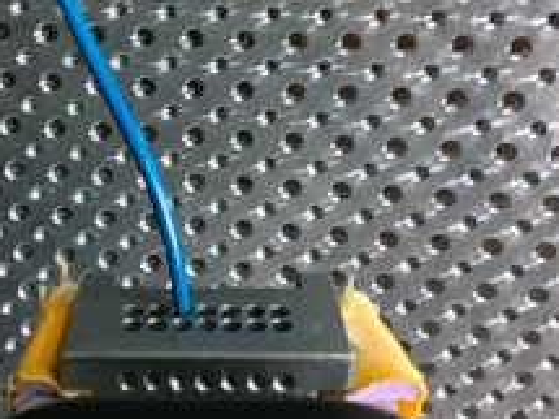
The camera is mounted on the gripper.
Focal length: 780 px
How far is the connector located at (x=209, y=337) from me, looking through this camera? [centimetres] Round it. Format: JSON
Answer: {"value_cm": 12}
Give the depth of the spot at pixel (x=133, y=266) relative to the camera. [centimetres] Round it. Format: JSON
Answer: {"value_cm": 34}
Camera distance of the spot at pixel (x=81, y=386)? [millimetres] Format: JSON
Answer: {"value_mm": 116}
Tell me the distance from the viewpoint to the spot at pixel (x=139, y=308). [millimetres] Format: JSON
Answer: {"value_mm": 125}
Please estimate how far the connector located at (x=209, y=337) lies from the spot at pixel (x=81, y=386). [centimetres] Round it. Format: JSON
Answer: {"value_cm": 2}
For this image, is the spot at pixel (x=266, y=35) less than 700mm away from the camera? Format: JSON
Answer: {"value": true}
